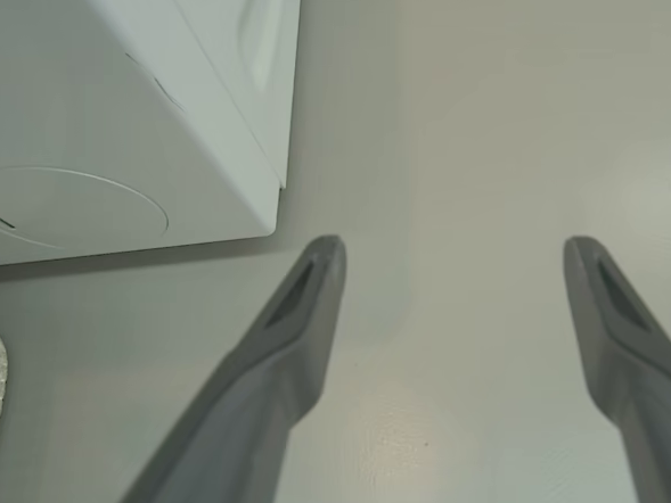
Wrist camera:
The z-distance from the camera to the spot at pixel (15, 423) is 41.0 cm.
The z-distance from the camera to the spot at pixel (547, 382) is 34.2 cm.
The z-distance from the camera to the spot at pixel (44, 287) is 45.9 cm.
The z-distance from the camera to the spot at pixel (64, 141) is 30.8 cm.
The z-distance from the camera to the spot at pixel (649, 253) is 36.5 cm.
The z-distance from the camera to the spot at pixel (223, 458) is 7.0 cm.
